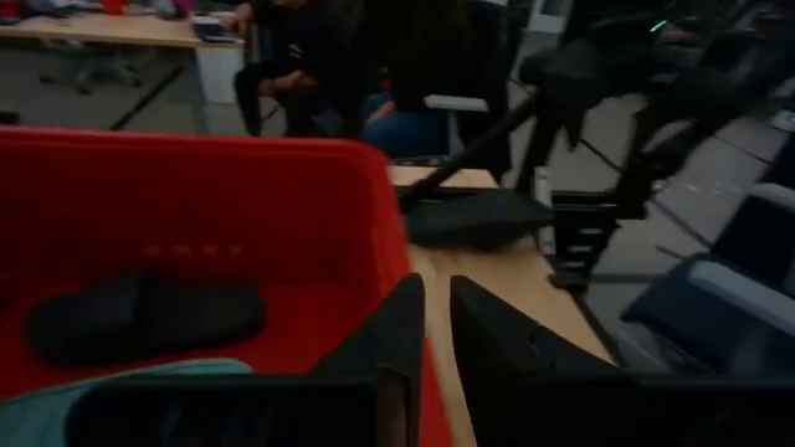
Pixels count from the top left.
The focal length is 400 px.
Input: Sorting by position in the frame with the lowest in the image listed first, which of the teal slide at pixel (50, 412) or the black slide at pixel (142, 316) comes first?
Output: the teal slide
Input: Sweeping sideways from the photo's centre, which direction gets you to the edge without ever passing the teal slide at pixel (50, 412), left or right?
Output: right
